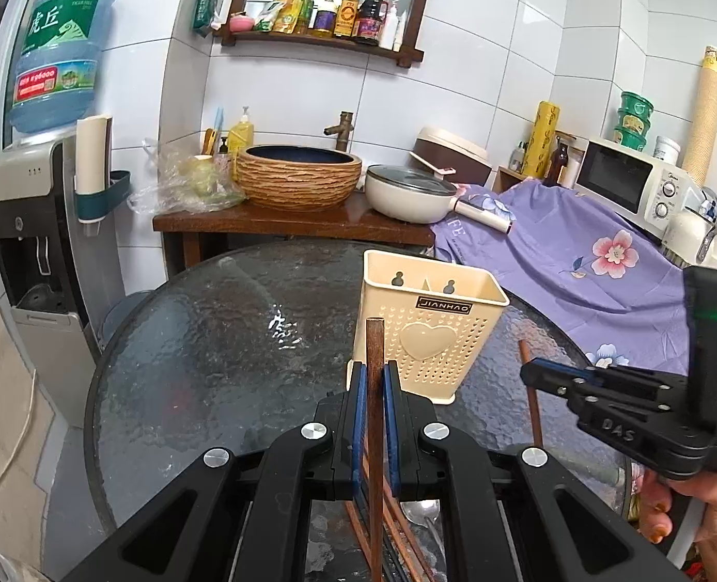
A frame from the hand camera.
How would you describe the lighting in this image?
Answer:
Bright and fairly even.
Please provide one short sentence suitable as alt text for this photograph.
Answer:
A black gripper holds a brown stick upright over a dark round table in a white-tiled room.
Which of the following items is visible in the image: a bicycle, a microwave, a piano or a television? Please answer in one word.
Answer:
Microwave
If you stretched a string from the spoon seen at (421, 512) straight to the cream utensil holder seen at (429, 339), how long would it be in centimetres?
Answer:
Roughly 17.2 cm.
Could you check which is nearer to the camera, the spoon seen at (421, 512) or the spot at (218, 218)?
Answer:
the spoon seen at (421, 512)
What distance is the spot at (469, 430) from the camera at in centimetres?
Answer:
Estimated at 33.0 cm.
